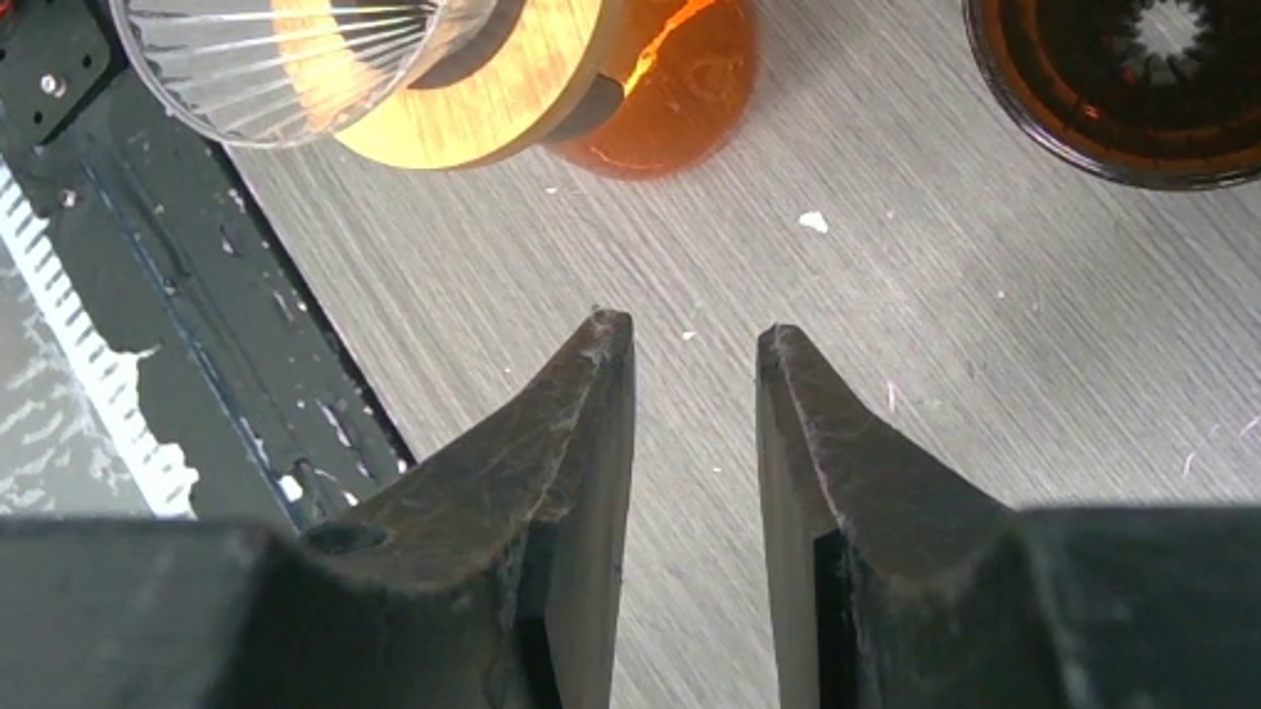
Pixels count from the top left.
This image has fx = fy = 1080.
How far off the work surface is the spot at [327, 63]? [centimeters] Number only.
14.6
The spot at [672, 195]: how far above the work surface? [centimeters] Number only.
0.0
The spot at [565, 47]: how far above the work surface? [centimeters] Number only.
14.2
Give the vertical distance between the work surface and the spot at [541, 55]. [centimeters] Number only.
14.2
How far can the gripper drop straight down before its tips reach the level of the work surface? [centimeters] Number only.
22.7
